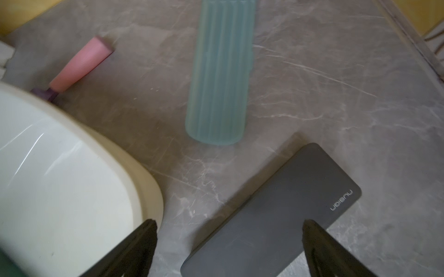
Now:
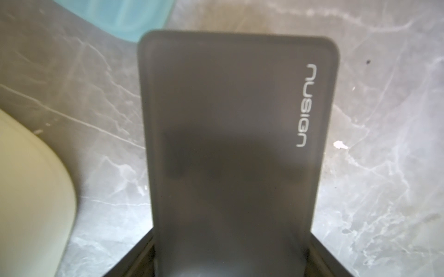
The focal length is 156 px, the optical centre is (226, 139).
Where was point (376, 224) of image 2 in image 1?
[348, 235]
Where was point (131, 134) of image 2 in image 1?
[188, 180]
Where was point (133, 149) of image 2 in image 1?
[189, 188]
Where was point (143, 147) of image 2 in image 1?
[194, 187]
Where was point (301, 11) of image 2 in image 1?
[268, 116]
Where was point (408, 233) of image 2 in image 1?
[375, 241]
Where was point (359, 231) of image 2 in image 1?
hidden
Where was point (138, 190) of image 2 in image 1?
[189, 214]
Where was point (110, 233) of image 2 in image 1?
[170, 246]
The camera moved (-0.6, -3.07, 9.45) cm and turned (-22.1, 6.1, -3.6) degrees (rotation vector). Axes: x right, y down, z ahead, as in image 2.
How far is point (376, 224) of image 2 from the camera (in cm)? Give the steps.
Match in image 1: (348, 235)
Lens distortion: small, but non-square pixels can throw off triangulation
Estimated depth ≈ 12.4 cm
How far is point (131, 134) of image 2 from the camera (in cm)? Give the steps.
Match in image 1: (188, 180)
Lens distortion: small
With the camera's turn undone = (188, 180) rotated by (22.1, -6.1, 3.6) degrees = (170, 116)
Disparity in x = 170 - 131 = 39 px
Pixels from centre = 170 - 226 = -56 px
Depth = (focal length · move right - pixels from centre · move ahead) / disparity = (156 · (-0.6) - (-56) · 9.45) / 39 = (-93.6 - (-529.2)) / 39 = 435.6 / 39 = 11.2 cm
